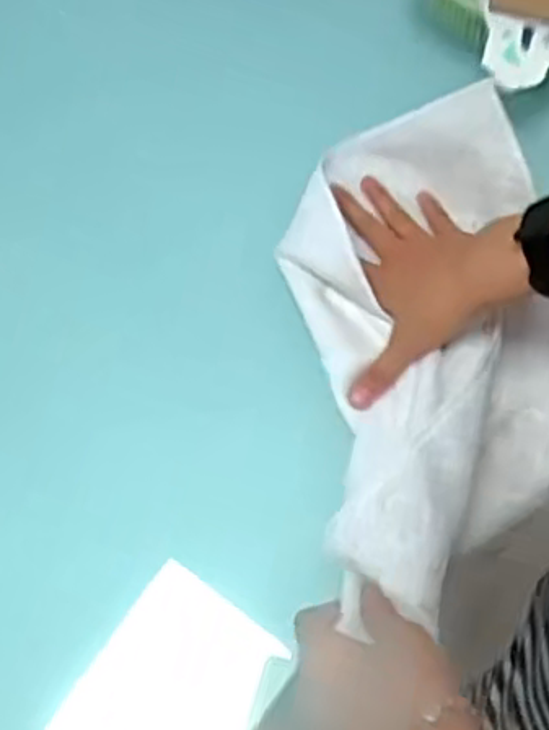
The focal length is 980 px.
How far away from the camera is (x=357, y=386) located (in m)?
0.66

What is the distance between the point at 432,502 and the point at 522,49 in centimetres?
33.2

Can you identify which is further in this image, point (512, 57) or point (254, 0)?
point (254, 0)

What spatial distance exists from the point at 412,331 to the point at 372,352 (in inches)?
1.32

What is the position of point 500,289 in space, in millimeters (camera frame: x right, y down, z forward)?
(133, -45, 580)

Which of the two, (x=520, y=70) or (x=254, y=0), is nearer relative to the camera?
(x=520, y=70)

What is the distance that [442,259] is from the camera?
636mm

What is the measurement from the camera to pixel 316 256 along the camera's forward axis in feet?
2.25

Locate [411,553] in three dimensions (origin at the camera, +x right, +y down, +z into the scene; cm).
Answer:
(7.1, 9.7, 53.1)

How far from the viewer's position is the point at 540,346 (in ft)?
2.20

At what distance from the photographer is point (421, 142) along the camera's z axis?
70.5cm

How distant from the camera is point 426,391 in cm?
61.2

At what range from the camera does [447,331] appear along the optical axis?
62.9 centimetres

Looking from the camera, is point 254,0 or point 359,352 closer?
point 359,352

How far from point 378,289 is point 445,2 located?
0.753 ft

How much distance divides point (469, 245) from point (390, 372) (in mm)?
101

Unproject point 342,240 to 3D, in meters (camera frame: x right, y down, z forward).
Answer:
(0.048, -0.087, 0.679)

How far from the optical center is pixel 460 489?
555mm

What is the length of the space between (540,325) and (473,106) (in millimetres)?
159

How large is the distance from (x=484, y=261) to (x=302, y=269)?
14.1 cm

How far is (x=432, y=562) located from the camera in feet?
1.75
